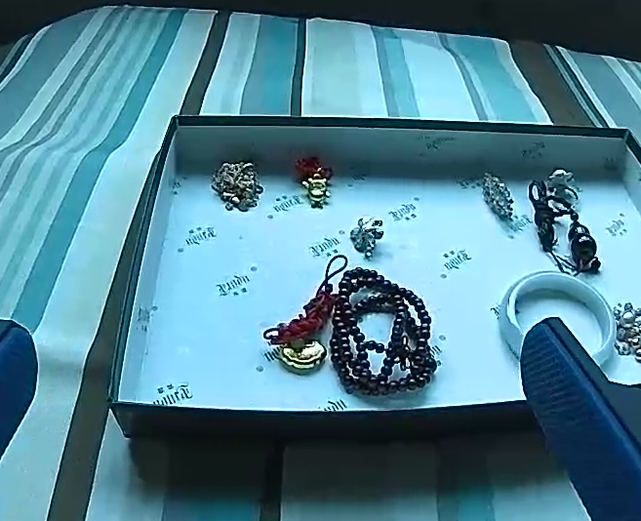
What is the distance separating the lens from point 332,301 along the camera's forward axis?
0.313 meters

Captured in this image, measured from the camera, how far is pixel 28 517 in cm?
22.6

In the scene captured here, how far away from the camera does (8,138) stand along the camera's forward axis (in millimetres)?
423

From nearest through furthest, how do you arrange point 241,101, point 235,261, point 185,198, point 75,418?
point 75,418 → point 235,261 → point 185,198 → point 241,101

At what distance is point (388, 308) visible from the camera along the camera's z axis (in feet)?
1.055

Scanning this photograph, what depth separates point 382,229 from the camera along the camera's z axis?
0.349 meters

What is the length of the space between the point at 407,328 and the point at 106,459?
0.160 meters

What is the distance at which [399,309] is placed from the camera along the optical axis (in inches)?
12.18

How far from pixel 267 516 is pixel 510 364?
0.476 feet

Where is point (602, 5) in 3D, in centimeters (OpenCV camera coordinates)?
(44.3, -37.3, 79.2)

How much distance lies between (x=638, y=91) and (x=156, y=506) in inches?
23.09

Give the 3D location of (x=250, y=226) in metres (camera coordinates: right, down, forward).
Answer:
(-0.042, -0.020, 0.360)

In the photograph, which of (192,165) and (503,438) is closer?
(503,438)

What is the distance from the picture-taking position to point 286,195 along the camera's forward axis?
381 millimetres

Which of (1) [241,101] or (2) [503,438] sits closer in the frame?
(2) [503,438]

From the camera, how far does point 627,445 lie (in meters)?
0.079

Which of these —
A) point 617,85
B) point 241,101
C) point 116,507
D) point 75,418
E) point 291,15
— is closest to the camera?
point 116,507

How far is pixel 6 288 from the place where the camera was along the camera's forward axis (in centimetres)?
31.0

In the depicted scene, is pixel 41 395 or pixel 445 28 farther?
pixel 445 28

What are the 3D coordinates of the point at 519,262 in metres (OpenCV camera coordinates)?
(0.121, 0.004, 0.354)

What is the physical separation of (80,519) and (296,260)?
184 mm

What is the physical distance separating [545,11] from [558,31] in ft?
0.142

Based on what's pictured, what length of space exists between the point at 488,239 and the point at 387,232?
0.064 metres
